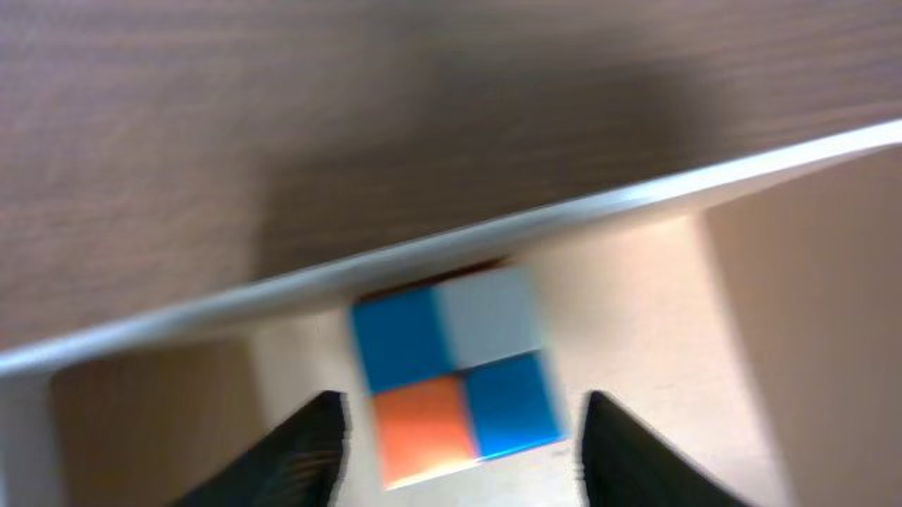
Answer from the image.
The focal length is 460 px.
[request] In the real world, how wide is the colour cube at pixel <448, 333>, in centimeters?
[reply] I'd put it at 4.6 cm.
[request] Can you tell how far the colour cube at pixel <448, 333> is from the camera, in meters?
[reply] 0.124 m.
